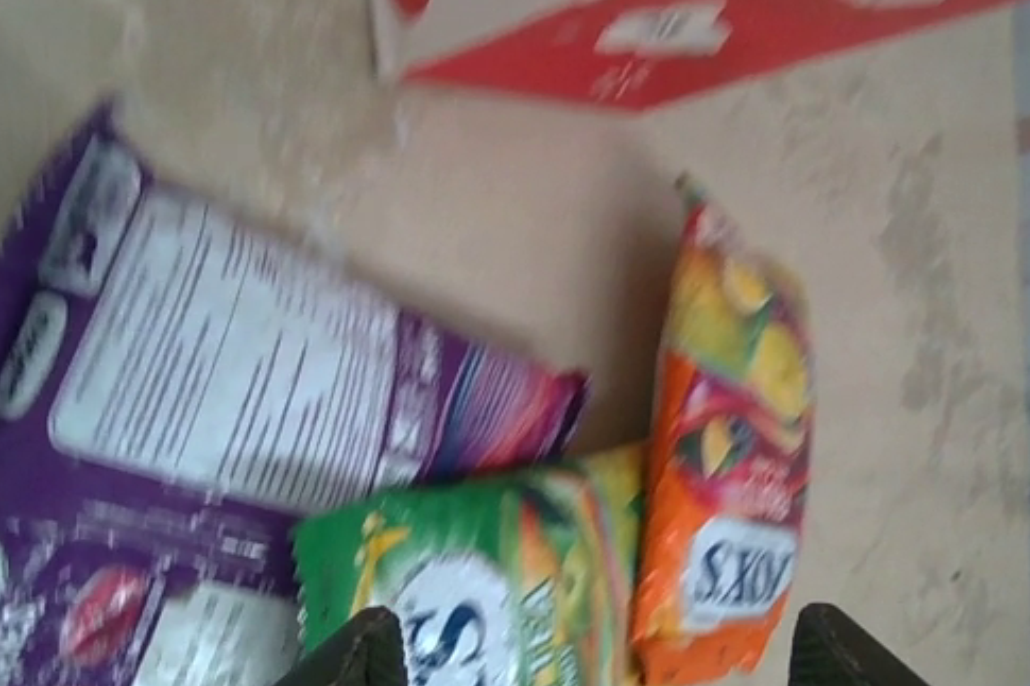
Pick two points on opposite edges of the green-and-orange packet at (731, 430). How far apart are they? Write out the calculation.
True size ≈ 14.8 cm
Opposite edges: (707, 679), (750, 248)
Size in the image = √((750 − 707)² + (679 − 248)²) = 433 px
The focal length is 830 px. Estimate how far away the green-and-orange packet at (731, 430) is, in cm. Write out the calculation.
Depth = focal length × true size ÷ size in the image = 830 × 14.8 ÷ 433 = 28.4 cm
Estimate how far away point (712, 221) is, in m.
0.268
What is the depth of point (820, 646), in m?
0.085
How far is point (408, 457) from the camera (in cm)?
19.1
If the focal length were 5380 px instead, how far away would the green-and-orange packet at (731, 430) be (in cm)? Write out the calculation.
Depth = focal length × true size ÷ size in the image = 5380 × 14.8 ÷ 433 = 183.9 cm
